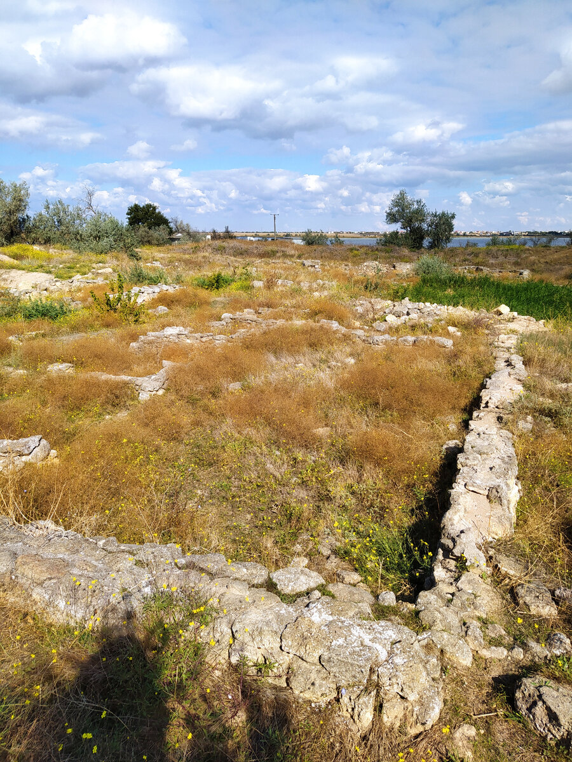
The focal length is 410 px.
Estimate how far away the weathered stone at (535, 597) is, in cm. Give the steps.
Edges: (515, 587), (556, 615)
True size ≈ 39.2 cm
Size in pixels = sqrt((556 - 515)^2 + (615 - 587)^2) = 50 px
Depth = focal length * true size / size in pixels = 410 * 39.2 / 50 = 321.4 cm
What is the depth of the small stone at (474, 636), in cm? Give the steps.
Edges: (472, 620), (477, 651)
True size ≈ 22.2 cm
Size in pixels = sqrt((477 - 472)^2 + (651 - 620)^2) = 31 px
Depth = focal length * true size / size in pixels = 410 * 22.2 / 31 = 293.6 cm
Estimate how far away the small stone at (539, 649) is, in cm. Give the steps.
Edges: (526, 644), (549, 655)
True size ≈ 17.2 cm
Size in pixels = sqrt((549 - 526)^2 + (655 - 644)^2) = 25 px
Depth = focal length * true size / size in pixels = 410 * 17.2 / 25 = 282.1 cm
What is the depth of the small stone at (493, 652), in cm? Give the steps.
Edges: (478, 652), (507, 653)
True size ≈ 19.8 cm
Size in pixels = sqrt((507 - 478)^2 + (653 - 652)^2) = 29 px
Depth = focal length * true size / size in pixels = 410 * 19.8 / 29 = 279.9 cm
